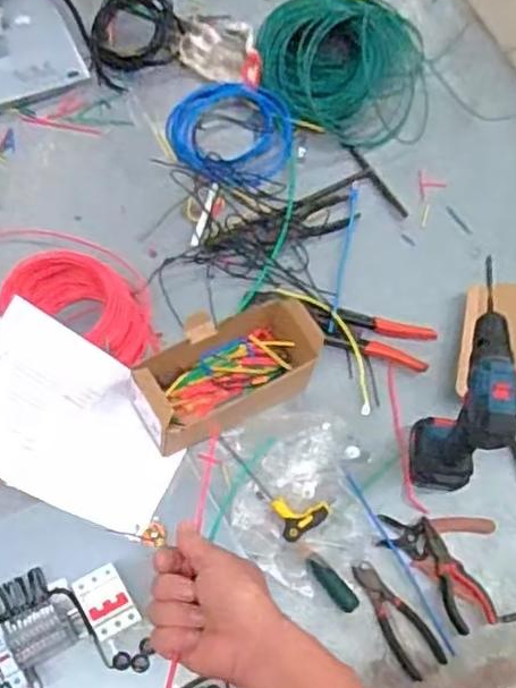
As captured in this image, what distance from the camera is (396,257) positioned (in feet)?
3.582

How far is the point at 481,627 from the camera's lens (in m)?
0.851

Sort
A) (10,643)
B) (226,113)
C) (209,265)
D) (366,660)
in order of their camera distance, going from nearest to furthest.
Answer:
(10,643) → (366,660) → (209,265) → (226,113)

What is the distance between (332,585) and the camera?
0.848m

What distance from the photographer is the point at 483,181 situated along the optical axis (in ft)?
3.796

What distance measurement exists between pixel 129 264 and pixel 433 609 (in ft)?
2.014

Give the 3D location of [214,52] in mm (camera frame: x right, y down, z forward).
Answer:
(-76, -444, 1239)

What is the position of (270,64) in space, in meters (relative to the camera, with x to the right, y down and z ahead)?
(0.012, -0.411, 1.200)

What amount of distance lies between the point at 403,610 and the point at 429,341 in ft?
1.207

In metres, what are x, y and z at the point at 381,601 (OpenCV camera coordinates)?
(0.152, 0.319, 0.855)

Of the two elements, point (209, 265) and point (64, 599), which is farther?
point (209, 265)

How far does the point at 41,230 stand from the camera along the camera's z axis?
1.089 meters

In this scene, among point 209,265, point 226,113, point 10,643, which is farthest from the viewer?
point 226,113

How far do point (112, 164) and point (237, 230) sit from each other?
223 millimetres

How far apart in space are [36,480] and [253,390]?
0.301m

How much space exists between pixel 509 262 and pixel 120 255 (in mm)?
542

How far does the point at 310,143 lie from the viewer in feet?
3.845

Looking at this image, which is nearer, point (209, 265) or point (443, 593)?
point (443, 593)

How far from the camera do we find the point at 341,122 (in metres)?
1.183

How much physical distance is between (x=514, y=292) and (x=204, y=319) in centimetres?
41.3

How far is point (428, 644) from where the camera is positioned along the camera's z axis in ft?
2.731

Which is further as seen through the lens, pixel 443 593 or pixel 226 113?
pixel 226 113

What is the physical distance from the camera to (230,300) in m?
1.036
